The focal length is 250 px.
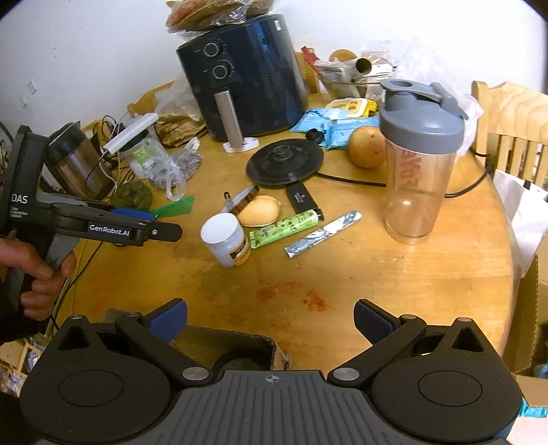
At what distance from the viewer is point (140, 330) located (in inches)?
2.85

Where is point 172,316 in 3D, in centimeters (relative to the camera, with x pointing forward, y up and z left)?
(10.2, -3.4, 4.6)

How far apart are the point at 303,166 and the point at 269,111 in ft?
0.567

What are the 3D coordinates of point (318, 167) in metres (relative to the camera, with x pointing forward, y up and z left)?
(0.392, 0.112, -0.064)

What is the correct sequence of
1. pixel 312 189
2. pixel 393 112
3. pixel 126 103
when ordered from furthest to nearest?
pixel 126 103 > pixel 312 189 > pixel 393 112

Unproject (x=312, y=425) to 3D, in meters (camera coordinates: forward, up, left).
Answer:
(0.040, -0.037, -0.007)

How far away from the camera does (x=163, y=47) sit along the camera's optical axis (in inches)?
24.32

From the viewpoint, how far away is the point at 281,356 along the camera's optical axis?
0.208 meters

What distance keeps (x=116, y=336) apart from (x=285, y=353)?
194 mm

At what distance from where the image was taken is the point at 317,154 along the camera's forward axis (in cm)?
41.0

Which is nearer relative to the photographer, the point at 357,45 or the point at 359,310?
the point at 359,310

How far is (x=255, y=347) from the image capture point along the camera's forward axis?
0.729 ft

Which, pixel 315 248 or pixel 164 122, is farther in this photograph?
pixel 164 122

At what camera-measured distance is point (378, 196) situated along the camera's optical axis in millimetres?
340

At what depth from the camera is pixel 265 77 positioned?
423 millimetres

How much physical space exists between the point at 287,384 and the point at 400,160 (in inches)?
8.93

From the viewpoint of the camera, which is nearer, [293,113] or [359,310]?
[359,310]

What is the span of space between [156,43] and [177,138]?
1.489ft

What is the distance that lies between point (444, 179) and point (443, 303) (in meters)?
0.130

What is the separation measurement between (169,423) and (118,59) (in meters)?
1.095

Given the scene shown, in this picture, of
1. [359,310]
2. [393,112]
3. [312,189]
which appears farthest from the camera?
[312,189]

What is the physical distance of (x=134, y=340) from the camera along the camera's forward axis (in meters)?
0.066

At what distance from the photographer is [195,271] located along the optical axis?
0.324 metres
